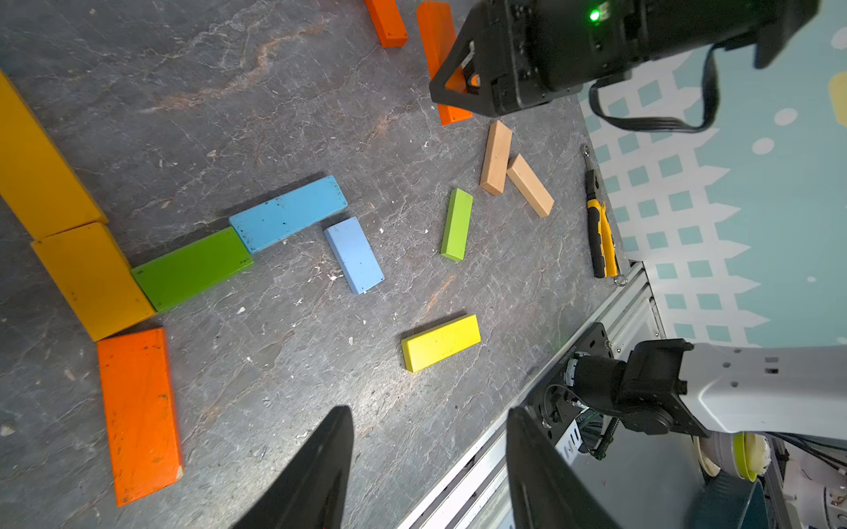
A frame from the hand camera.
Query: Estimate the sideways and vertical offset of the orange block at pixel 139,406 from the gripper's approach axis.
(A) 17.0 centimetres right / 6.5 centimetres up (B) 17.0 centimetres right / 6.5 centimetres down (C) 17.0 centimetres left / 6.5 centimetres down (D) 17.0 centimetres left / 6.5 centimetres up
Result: C
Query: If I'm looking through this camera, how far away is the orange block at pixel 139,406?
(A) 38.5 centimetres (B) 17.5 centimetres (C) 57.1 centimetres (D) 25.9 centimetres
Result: B
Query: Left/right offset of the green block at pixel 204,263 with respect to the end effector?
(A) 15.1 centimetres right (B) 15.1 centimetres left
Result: B
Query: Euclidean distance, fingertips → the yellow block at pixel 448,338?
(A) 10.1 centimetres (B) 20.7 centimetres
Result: B
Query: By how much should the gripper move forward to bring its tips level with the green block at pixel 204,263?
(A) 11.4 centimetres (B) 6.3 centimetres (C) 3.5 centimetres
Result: A
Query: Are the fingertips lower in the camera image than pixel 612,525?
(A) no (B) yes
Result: A
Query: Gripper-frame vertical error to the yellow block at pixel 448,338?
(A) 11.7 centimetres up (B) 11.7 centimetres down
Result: B
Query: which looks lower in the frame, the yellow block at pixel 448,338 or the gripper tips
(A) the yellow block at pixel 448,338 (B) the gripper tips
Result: B
